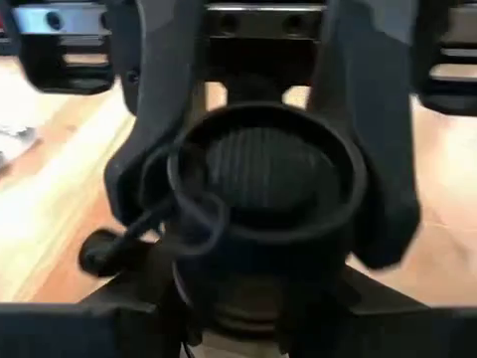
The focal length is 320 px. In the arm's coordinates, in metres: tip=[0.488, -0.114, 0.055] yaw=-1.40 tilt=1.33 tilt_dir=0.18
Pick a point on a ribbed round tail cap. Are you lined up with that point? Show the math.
Ribbed round tail cap: pixel (268, 179)
Spot straight below the gripper: (224, 357)
Error right in the picture ≈ 0.005 m
Error up in the picture ≈ -0.035 m, ignoring height (the point only appears above the landing spot because of the viewpoint)
Picture right, in the arm's axes = (cos(yaw), sin(yaw)) = (cos(-1.40), sin(-1.40)) = (0.170, -0.985)
Picture up, in the arm's axes = (-sin(yaw), cos(yaw)) = (0.985, 0.170)
Move = error right * picture right + error up * picture up = 0.005 * (0.170, -0.985) + (-0.035) * (0.985, 0.170) = (-0.034, -0.011) m
Goal = tip + move = (0.488, -0.114) + (-0.034, -0.011) = (0.454, -0.125) m
Distance to move = sqrt((-0.034)^2 + (-0.011)^2) = 0.036 m
Lined up (within 0.02 m)? 0.036 >= 0.02, so no
